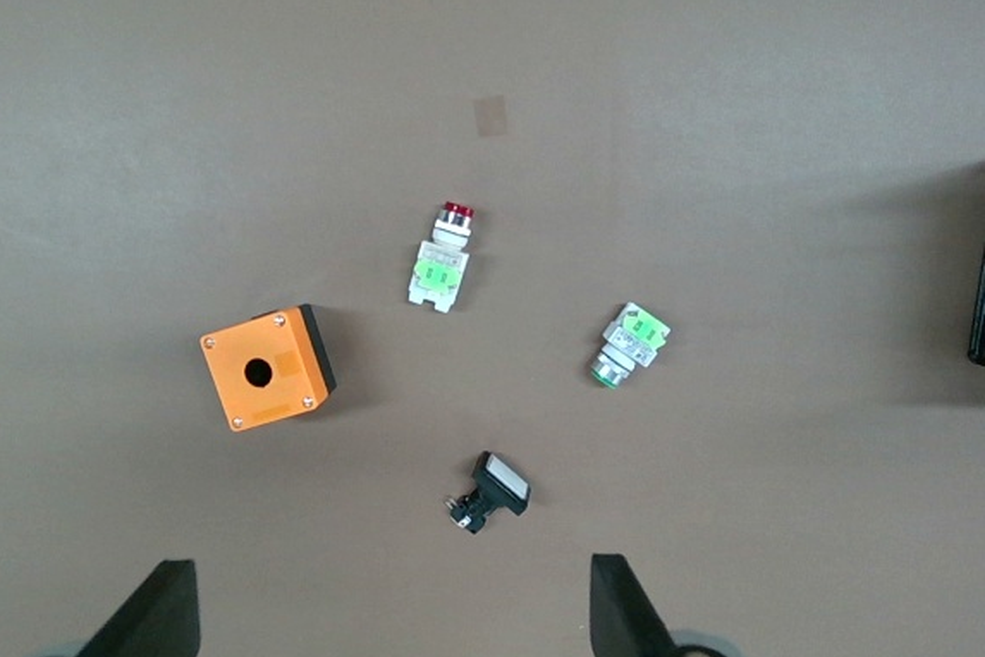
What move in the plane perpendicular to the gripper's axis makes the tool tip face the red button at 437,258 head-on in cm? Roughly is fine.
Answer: right by 1 centimetre, up by 8 centimetres
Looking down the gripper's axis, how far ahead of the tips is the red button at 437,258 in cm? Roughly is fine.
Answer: 35 centimetres
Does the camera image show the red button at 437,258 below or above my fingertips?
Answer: above
